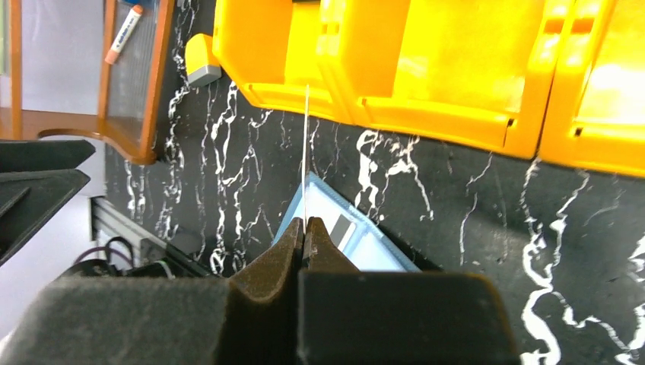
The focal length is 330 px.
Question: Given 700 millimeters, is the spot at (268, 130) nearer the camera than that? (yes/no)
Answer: yes

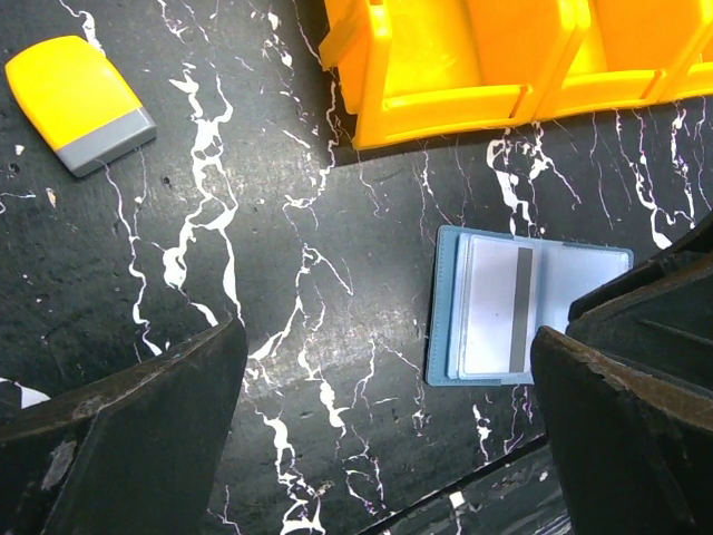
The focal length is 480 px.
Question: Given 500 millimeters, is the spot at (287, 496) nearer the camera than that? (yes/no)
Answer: yes

